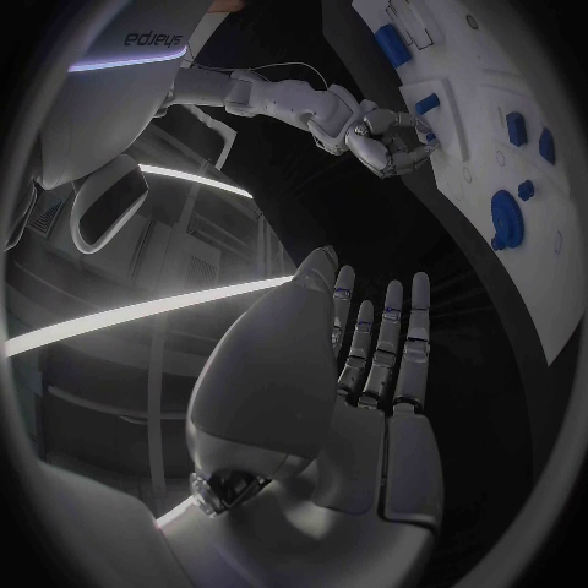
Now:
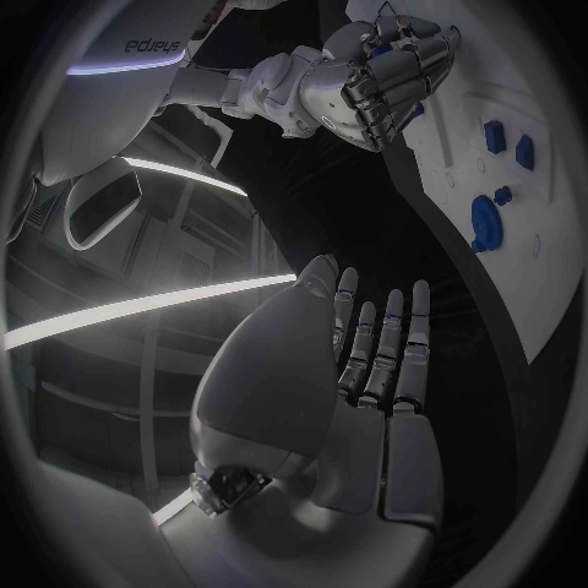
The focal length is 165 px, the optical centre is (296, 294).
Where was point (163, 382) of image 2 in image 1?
[171, 386]
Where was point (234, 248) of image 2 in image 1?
[240, 250]
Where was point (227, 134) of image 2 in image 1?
[230, 135]
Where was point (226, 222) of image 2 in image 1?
[231, 224]
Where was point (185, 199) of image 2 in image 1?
[190, 202]
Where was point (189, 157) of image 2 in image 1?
[193, 160]
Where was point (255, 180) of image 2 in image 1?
[259, 182]
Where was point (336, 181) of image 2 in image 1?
[342, 180]
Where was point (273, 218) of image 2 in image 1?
[279, 219]
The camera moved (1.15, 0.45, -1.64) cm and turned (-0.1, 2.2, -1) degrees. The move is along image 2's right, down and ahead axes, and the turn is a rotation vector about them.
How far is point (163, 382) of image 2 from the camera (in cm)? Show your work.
Same point in image 1: (171, 386)
Lens distortion: too large to triangulate
Depth ~ 145.0 cm
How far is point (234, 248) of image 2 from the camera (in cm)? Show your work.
Same point in image 1: (240, 250)
Lens distortion: too large to triangulate
Depth ~ 247.8 cm
